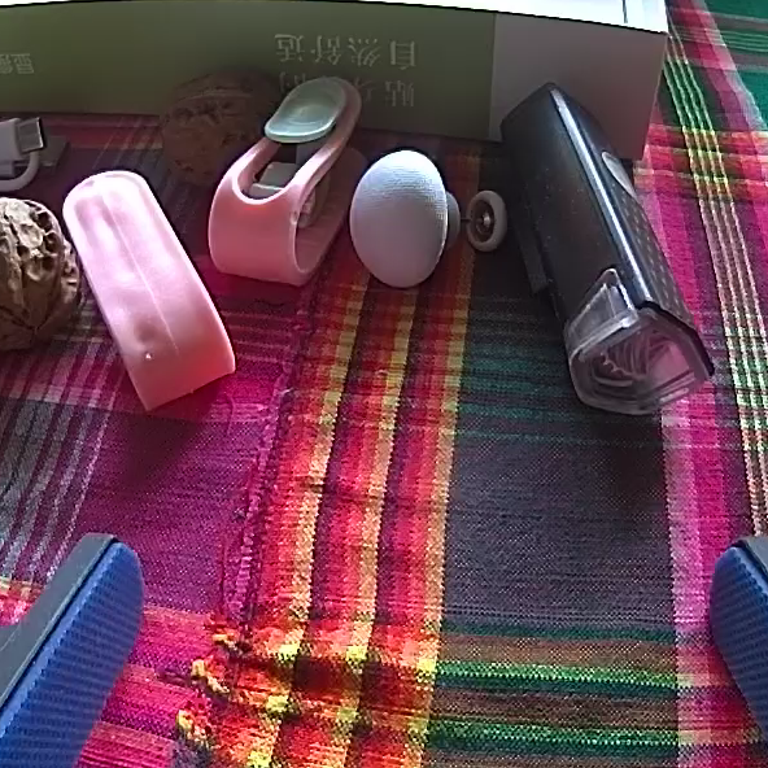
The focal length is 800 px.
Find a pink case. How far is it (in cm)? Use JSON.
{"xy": [147, 295], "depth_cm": 13.0}
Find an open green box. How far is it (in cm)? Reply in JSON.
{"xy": [296, 48], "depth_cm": 17.4}
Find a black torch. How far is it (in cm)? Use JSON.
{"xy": [601, 256], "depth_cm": 12.8}
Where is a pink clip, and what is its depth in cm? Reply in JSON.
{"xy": [283, 204], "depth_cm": 14.7}
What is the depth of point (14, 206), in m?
0.141
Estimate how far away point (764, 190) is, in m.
0.182
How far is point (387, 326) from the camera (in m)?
0.154
